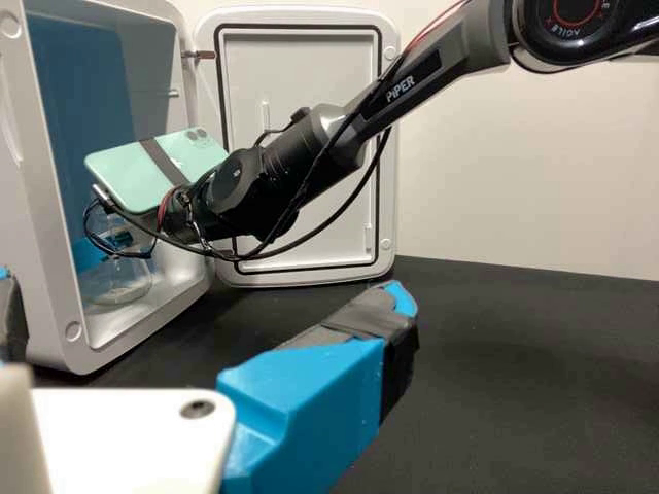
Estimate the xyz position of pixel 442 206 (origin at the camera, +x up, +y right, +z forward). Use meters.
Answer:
(0.071, 0.192, 0.768)

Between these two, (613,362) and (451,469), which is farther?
(613,362)

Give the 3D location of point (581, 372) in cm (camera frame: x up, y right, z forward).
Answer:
(-12.3, 25.2, 46.3)

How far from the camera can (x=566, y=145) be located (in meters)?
0.691

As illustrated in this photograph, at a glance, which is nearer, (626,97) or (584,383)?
(584,383)

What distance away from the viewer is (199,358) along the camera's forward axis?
0.495 meters

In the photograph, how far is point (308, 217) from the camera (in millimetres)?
663

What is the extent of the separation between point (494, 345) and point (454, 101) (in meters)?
0.393

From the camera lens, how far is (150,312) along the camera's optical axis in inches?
21.30

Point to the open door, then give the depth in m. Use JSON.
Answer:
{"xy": [324, 74], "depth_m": 0.604}

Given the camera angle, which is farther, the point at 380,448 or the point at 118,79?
the point at 118,79

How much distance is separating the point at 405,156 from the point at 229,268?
1.119 ft

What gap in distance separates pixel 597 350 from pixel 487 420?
0.192m

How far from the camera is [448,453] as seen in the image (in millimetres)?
358

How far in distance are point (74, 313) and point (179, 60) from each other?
1.073ft

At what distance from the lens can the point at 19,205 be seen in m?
0.388

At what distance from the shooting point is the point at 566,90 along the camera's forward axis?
0.670m

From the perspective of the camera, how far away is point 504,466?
1.134 feet
